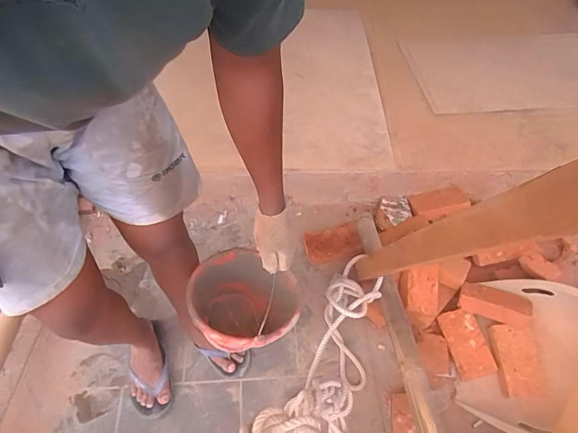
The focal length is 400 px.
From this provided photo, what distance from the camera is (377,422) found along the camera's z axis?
1088 mm

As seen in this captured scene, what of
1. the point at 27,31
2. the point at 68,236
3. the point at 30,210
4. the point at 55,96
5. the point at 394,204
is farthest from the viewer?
the point at 394,204

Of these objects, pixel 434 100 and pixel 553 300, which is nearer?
pixel 553 300

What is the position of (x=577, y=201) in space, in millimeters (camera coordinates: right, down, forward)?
(238, -12, 331)

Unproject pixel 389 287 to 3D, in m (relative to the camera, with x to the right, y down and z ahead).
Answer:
(0.281, 0.200, 1.121)

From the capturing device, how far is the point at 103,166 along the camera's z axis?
61.6cm

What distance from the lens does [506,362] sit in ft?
3.637

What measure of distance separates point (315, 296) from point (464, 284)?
0.459m

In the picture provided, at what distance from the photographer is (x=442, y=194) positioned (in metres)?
1.489

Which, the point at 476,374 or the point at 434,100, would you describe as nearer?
the point at 476,374

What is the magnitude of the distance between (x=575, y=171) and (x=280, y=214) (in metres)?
0.436

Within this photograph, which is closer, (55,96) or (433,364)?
(55,96)

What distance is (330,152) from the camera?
1.565 m

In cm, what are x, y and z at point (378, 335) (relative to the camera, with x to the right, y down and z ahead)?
(27.1, 36.0, 121.7)

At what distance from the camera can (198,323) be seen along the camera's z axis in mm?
813

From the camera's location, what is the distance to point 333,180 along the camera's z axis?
1521 mm

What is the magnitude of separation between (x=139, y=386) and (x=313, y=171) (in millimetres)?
926

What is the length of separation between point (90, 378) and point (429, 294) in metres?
1.003

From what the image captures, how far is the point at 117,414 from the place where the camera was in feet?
3.564

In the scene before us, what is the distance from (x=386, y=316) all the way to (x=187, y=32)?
92.9 cm

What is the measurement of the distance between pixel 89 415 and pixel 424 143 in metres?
1.462

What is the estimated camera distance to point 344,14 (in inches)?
76.96

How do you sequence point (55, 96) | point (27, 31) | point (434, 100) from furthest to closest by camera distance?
point (434, 100) → point (55, 96) → point (27, 31)
